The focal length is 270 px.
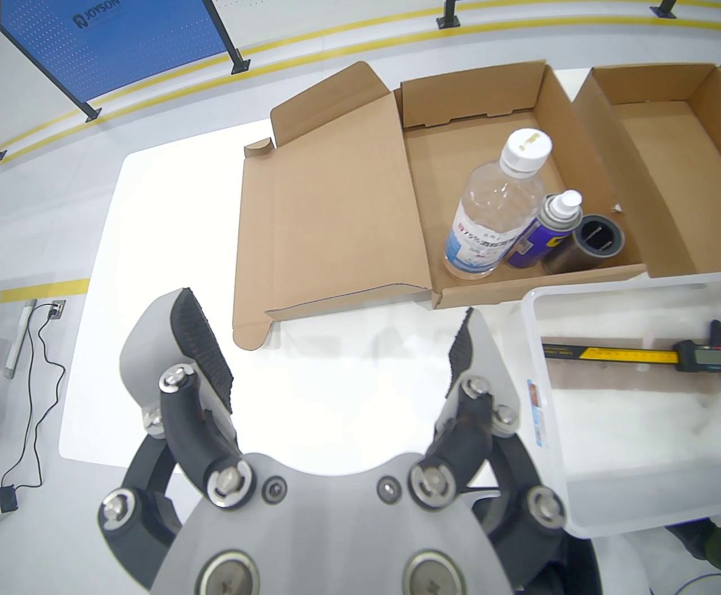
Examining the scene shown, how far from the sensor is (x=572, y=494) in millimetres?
261

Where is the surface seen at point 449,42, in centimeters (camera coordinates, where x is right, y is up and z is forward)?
(67.2, 160.5, 156.8)

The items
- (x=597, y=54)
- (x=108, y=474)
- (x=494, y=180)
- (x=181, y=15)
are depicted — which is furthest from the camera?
(x=181, y=15)

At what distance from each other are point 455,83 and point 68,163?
2.853 metres

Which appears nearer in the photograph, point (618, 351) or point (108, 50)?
point (618, 351)

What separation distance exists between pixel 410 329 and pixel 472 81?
362 mm

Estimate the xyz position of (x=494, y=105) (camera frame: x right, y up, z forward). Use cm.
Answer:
(23.2, 29.5, 38.8)

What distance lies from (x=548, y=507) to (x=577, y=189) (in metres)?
0.417

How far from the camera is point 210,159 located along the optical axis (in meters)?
0.494

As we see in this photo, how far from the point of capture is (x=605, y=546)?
0.294m

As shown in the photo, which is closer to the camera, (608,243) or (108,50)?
(608,243)

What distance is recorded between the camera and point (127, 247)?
1.561ft

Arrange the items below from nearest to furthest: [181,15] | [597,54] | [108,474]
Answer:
[108,474] → [597,54] → [181,15]

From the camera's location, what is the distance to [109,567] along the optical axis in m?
1.024

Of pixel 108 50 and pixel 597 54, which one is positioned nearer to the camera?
pixel 597 54

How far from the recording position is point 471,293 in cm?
28.6

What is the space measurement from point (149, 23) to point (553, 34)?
8.338ft

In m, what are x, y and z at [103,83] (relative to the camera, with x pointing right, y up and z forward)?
(-1.848, 1.687, 1.883)

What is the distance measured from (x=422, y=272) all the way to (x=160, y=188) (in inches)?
20.15

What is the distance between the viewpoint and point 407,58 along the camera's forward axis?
5.203ft

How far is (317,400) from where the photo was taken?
341mm

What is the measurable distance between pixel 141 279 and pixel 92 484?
140.7 cm

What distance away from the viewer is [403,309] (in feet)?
1.157
